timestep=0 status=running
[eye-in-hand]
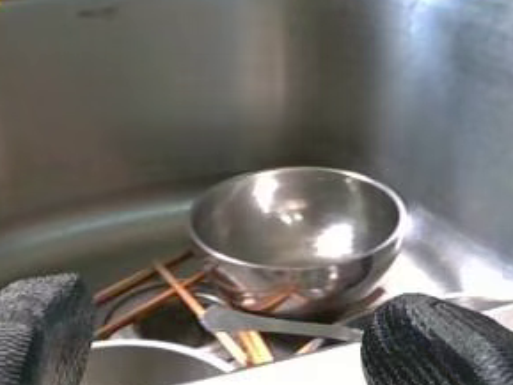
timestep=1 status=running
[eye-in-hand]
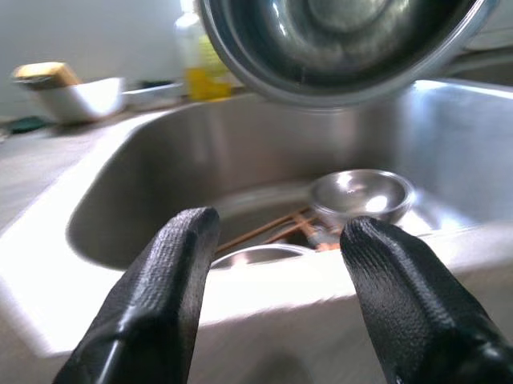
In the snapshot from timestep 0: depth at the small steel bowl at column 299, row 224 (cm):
54
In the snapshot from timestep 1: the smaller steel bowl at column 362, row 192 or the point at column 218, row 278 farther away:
smaller steel bowl at column 362, row 192
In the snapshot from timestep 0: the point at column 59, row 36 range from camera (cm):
54
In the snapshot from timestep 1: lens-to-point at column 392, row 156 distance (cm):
54
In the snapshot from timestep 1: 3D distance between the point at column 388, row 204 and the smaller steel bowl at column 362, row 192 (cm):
5
